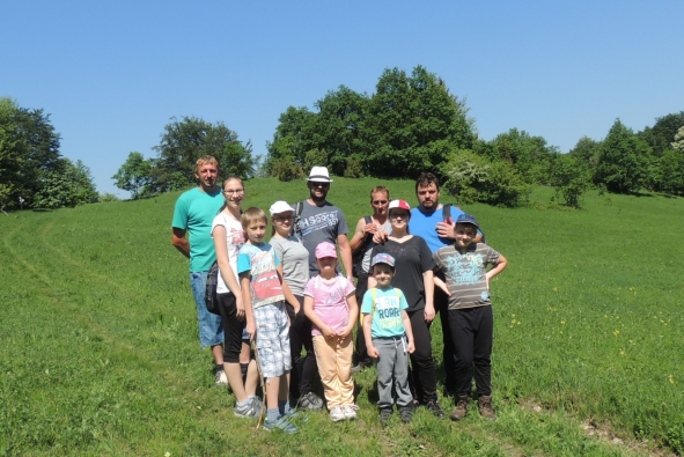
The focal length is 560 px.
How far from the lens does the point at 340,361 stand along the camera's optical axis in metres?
5.88

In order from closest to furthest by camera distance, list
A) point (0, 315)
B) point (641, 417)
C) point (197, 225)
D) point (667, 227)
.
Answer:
point (641, 417), point (197, 225), point (0, 315), point (667, 227)

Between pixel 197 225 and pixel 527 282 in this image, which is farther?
pixel 527 282

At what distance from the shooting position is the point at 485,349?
5.94 meters

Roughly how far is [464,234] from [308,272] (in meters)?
1.72

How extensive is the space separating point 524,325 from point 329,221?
18.5 feet

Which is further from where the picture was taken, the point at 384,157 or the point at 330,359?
the point at 384,157

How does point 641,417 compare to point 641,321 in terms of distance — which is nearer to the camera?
point 641,417

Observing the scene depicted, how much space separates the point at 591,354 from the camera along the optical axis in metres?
8.16

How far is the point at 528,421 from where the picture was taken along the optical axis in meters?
5.76

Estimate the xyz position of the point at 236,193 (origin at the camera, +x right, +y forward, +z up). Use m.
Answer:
(-1.15, 6.15, 0.38)

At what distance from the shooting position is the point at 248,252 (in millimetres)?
5702

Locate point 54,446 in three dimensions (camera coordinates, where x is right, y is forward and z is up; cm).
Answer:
(-237, 466, -180)

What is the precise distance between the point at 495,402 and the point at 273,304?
2.81 meters

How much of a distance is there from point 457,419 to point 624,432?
166 centimetres

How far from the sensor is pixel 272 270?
5.72m

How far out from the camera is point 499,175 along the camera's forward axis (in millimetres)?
44419

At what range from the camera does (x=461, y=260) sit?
603cm

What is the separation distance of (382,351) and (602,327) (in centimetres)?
625

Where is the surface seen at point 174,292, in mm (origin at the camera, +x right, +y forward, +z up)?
(-4121, 13857, -1562)

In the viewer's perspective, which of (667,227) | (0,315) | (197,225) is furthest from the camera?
(667,227)

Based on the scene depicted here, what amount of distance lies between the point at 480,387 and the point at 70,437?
3982 mm

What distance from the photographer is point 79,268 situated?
17.5 m
